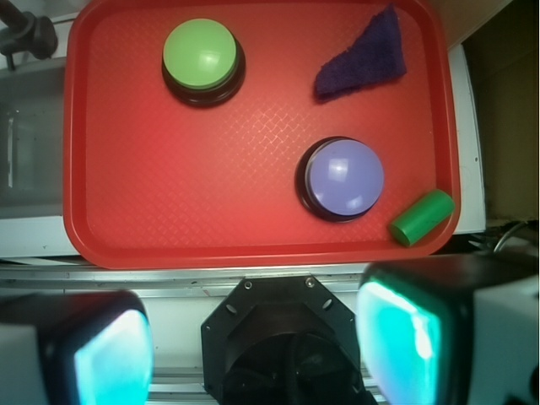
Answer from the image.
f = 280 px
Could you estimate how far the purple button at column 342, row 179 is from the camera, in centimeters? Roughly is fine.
26
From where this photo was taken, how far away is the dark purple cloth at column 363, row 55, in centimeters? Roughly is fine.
28
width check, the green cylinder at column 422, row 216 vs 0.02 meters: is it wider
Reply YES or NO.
YES
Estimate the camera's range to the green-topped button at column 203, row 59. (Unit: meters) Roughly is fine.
0.26
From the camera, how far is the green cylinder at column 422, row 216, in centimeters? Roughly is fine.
27
